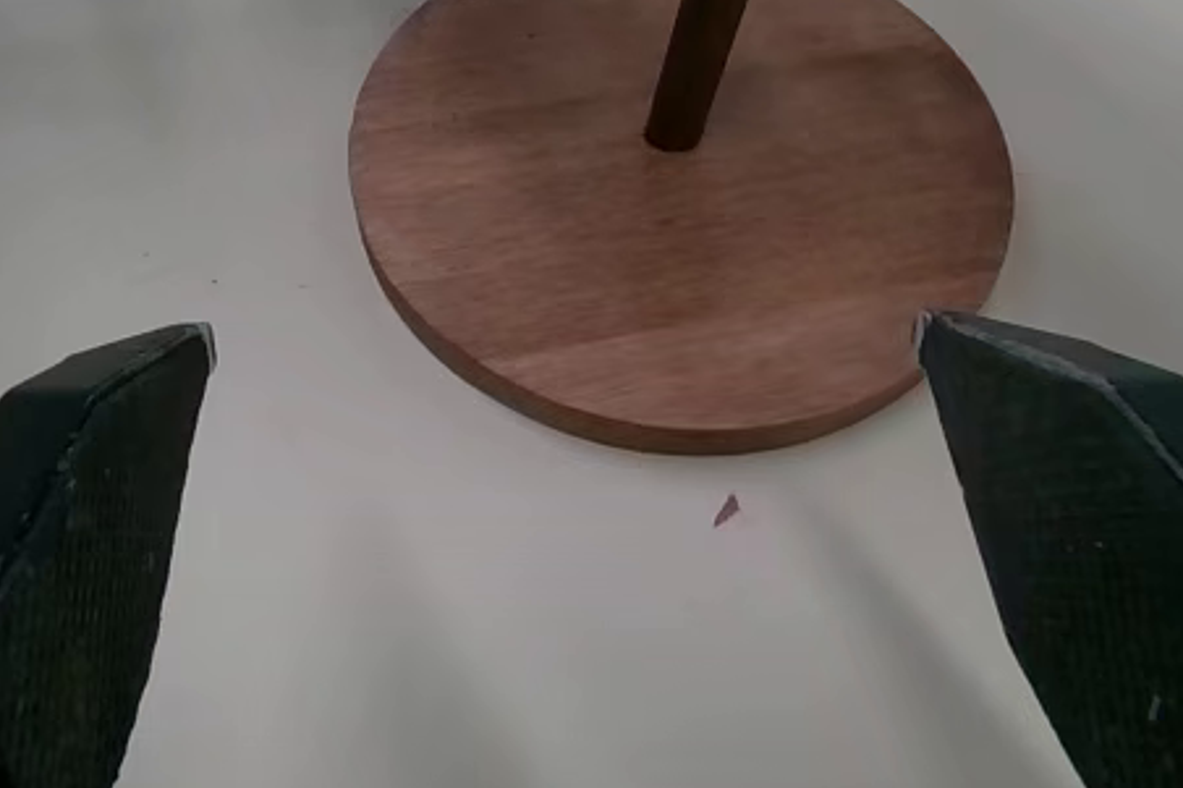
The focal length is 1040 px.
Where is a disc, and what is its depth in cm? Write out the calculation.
Position in the image: (681, 192)
Endpoints: (354, 192), (1011, 192)
Size in the image = 1011 - 354 = 657 px
Real size ≈ 13.8 cm
Distance from the camera = focal length × real size / size in the image = 1040 × 13.8 / 657 = 21.8 cm
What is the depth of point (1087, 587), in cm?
7.5
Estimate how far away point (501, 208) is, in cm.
21.6
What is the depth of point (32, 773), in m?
0.06
